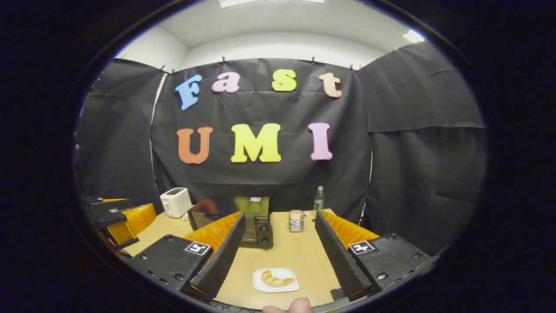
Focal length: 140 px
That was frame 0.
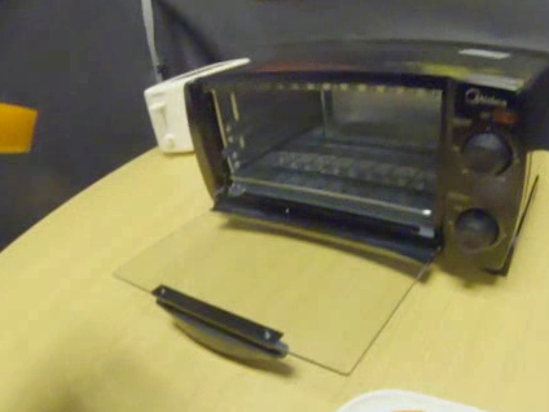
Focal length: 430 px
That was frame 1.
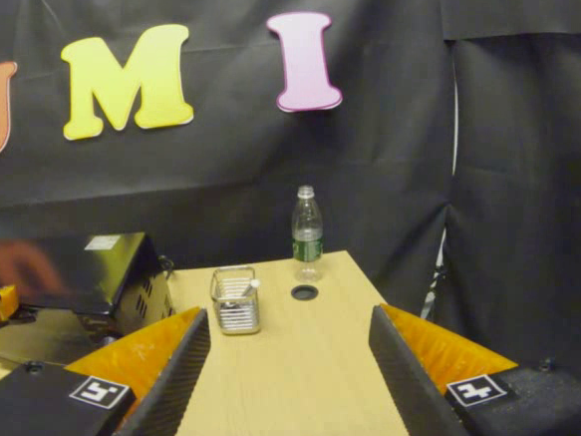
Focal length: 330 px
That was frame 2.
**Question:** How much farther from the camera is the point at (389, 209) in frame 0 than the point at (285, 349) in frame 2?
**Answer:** 244 mm

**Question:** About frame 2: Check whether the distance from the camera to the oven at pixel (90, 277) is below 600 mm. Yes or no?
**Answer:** yes

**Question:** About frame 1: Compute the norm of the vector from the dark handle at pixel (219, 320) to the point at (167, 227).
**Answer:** 262 mm

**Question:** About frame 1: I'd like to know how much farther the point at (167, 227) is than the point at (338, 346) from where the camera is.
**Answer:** 234 mm

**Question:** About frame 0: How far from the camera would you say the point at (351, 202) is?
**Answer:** 1016 mm

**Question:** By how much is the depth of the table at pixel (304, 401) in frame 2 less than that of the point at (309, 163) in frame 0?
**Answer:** 604 mm

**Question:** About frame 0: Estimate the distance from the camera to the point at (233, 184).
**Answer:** 945 mm

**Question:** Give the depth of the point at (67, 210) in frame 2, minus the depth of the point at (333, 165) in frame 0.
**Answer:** -296 mm

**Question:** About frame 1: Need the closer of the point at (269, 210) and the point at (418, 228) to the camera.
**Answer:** the point at (418, 228)

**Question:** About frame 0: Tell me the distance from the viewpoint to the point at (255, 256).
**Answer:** 440 mm

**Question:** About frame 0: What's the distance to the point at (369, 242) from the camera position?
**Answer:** 65 mm

